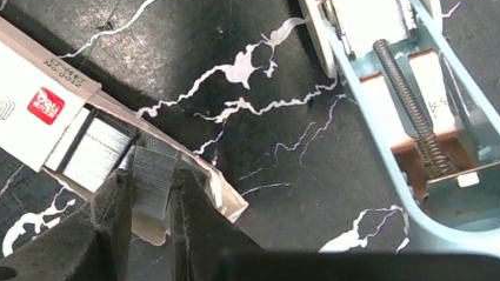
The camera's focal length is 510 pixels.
Input: how much further does the gripper need to advance to be level with the red label
Give it in inches.
Output: 0.4 inches
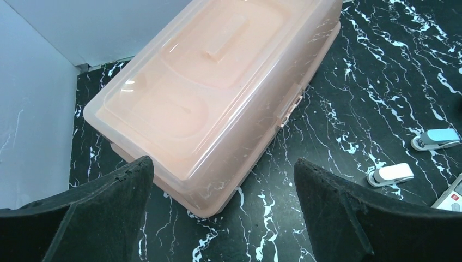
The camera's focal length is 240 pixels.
Input: how much further does the gripper need to advance to be level with the stapler near (x=395, y=174)
Give it in inches.
Output: 4.3 inches
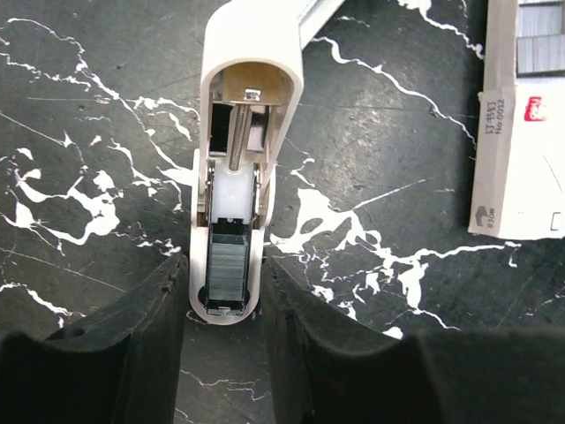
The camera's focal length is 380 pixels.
Input: how much further does the gripper need to advance to be level with the small white staple box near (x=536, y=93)
Give it in inches.
Output: 1.3 inches
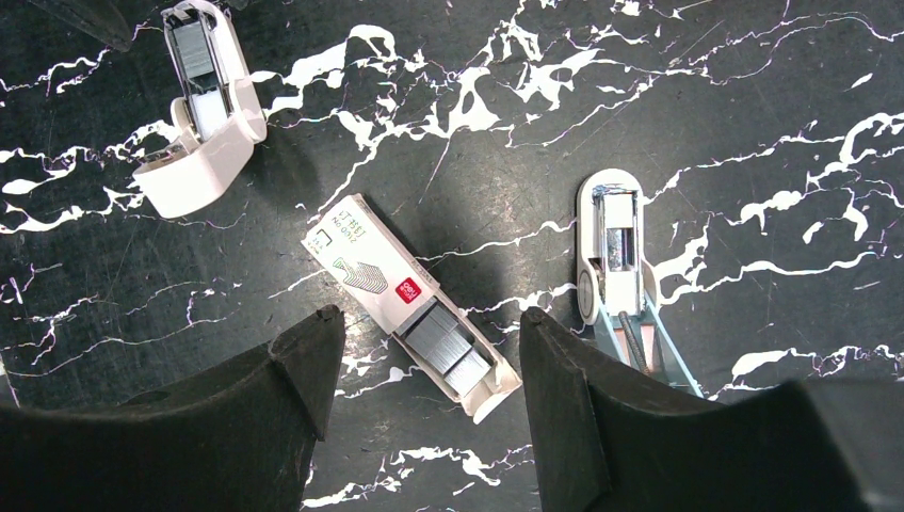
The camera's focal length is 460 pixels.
Input: how much further does the gripper need to advance to be level with the small white staple box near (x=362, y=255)
Give it in inches.
Output: 1.6 inches
